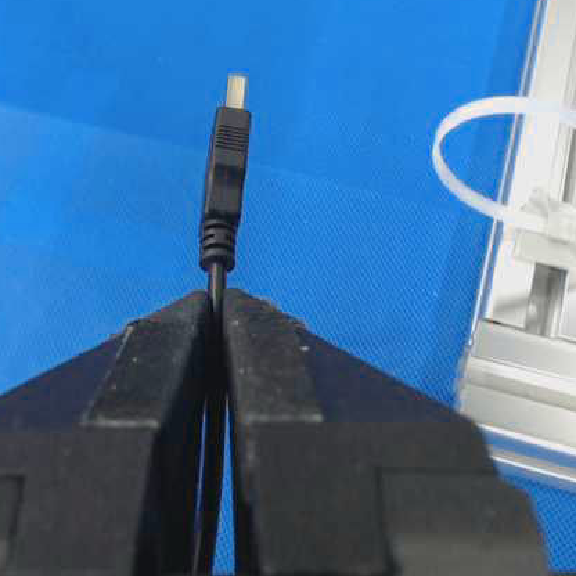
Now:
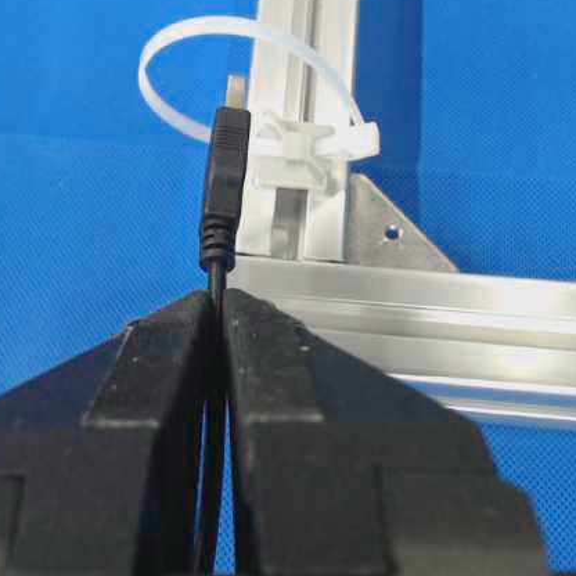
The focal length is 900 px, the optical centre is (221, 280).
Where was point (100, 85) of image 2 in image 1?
[352, 130]
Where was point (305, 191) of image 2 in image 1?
[562, 271]
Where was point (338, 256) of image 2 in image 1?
out of view
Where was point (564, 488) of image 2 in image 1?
out of view
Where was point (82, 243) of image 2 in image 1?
[322, 280]
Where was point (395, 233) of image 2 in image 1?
out of view
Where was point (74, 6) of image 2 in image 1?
[334, 50]
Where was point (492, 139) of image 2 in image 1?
out of view
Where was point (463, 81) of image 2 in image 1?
out of view
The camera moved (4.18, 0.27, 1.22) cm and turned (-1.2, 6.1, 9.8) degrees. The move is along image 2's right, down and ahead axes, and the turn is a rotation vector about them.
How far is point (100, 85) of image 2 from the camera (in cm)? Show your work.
Same point in image 1: (352, 130)
Lens distortion: small
Corrected for the turn = (352, 130) rotated by (1.2, -6.1, -9.8) degrees = (227, 100)
Shift in x = 227 - 100 = 127 px
Pixels from centre = 227 - 221 = 6 px
Depth = (focal length * move right - pixels from centre * move ahead) / shift = (900 * 4.18 - 6 * 1.22) / 127 = (3762 - 7.32) / 127 = 3754.68 / 127 = 29.6 cm
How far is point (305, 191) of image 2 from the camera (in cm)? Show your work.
Same point in image 1: (562, 271)
Lens distortion: small
Corrected for the turn = (562, 271) rotated by (1.2, -6.1, -9.8) degrees = (449, 205)
Shift in x = 449 - 305 = 144 px
Pixels from centre = 449 - 221 = 228 px
Depth = (focal length * move right - pixels from centre * move ahead) / shift = (900 * 4.18 - 228 * 1.22) / 144 = (3762 - 278.16) / 144 = 3483.84 / 144 = 24.2 cm
